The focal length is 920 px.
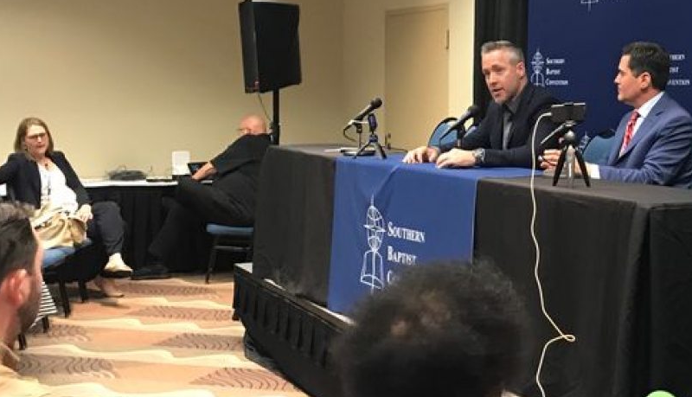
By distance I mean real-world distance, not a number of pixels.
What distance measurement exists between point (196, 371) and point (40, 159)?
7.42ft

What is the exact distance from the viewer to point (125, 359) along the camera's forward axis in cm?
482

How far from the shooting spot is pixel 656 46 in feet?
12.5

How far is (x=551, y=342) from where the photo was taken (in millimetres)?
2735

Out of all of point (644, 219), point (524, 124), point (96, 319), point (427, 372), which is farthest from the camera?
point (96, 319)

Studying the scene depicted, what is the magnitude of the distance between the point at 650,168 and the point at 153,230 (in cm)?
444

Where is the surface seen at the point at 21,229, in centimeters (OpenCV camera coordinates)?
(-53, 5, 151)

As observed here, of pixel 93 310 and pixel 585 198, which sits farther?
pixel 93 310

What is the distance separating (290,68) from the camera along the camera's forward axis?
6.29m

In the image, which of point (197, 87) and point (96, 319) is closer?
point (96, 319)

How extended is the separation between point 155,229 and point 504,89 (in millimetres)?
3843

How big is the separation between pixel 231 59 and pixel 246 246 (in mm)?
2161

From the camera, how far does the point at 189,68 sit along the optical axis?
317 inches

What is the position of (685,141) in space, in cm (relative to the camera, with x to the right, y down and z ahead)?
(132, -22, 353)

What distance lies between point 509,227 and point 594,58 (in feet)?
9.14

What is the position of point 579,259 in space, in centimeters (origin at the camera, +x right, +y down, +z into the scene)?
(67, 17, 261)

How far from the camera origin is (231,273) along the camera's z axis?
7.25 m

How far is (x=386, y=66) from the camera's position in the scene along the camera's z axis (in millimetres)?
7982

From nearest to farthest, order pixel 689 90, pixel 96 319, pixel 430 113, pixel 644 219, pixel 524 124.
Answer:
pixel 644 219 < pixel 524 124 < pixel 689 90 < pixel 96 319 < pixel 430 113

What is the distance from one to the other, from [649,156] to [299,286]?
1734mm

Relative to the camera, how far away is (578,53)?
551 cm

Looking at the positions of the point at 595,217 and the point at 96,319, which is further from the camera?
the point at 96,319

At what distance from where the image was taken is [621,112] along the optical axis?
5.12 metres
